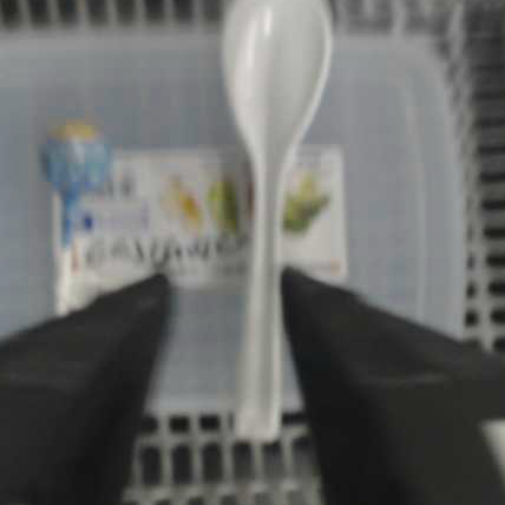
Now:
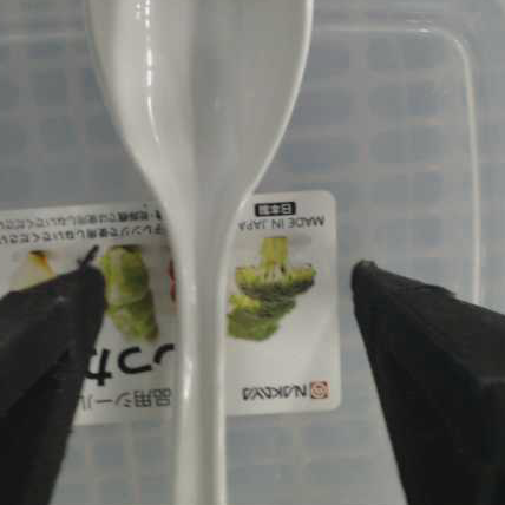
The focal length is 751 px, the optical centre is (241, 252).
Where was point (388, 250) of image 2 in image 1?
[374, 185]
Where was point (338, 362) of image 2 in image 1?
[346, 250]
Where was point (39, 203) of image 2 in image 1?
[177, 150]
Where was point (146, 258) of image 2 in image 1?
[236, 183]
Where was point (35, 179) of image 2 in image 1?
[176, 138]
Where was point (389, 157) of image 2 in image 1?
[372, 133]
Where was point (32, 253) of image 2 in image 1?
[171, 177]
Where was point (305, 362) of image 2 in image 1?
[327, 248]
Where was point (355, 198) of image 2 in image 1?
[354, 155]
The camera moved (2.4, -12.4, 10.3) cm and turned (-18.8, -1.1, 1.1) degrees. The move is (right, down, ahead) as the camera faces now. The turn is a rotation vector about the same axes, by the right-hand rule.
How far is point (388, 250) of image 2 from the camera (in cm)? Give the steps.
Match in image 1: (374, 185)
Lens distortion: small
Without the rotation = (374, 185) rotated by (18.8, 1.1, -1.1) degrees = (398, -85)
Parallax in y = -85 - 250 = -335 px
Pixels from centre = -85 - 252 = -337 px
Depth = (focal length · move down - pixels from centre · move ahead) / parallax = (751 · (-12.4) - (-337) · 10.3) / (-335) = (-9312.4 - (-3471.1)) / (-335) = -5841.3 / (-335) = 17.4 cm
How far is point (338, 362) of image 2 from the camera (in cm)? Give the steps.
Match in image 1: (346, 250)
Lens distortion: small
Without the rotation = (346, 250) rotated by (18.8, 1.1, -1.1) degrees = (365, -9)
Parallax in y = -9 - 362 = -371 px
Pixels from centre = -9 - 252 = -261 px
Depth = (focal length · move down - pixels from centre · move ahead) / parallax = (751 · (-12.4) - (-261) · 10.3) / (-371) = (-9312.4 - (-2688.3)) / (-371) = -6624.1 / (-371) = 17.9 cm
